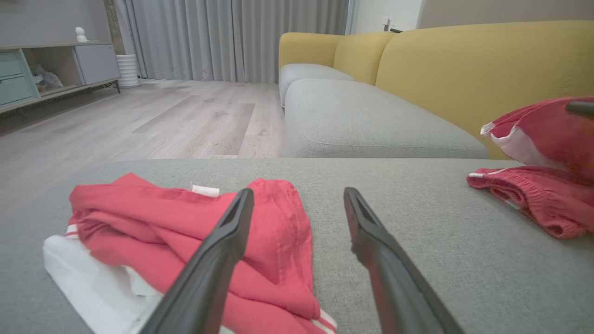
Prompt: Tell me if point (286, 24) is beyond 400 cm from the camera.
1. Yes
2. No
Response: 2

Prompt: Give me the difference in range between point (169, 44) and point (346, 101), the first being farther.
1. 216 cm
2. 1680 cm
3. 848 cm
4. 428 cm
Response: 1

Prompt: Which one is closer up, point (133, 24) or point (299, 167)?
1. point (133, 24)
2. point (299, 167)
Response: 2

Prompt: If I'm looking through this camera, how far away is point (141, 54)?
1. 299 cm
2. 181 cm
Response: 1

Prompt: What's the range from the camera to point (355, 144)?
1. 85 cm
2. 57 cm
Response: 2

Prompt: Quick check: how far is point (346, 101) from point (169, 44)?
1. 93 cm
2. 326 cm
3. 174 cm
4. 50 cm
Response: 2

